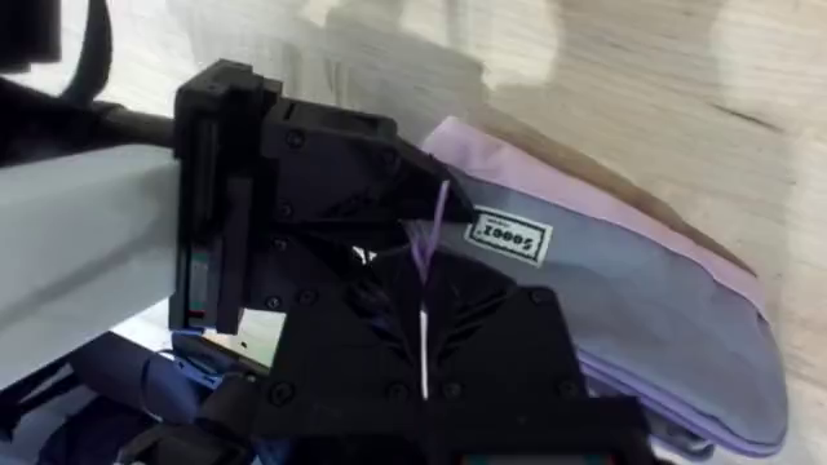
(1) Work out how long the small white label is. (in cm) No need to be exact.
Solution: About 4 cm
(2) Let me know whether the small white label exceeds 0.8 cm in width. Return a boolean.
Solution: True
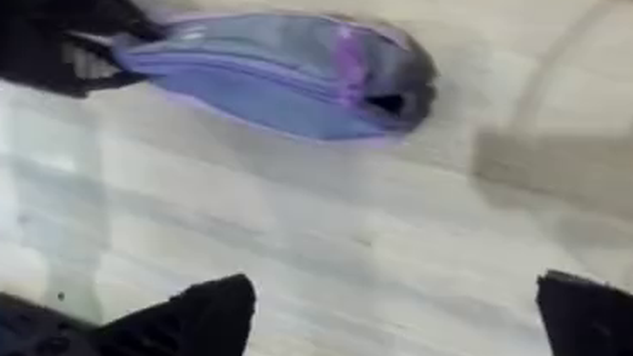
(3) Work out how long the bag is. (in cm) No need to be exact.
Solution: About 20 cm
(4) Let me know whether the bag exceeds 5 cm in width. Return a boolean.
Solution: True
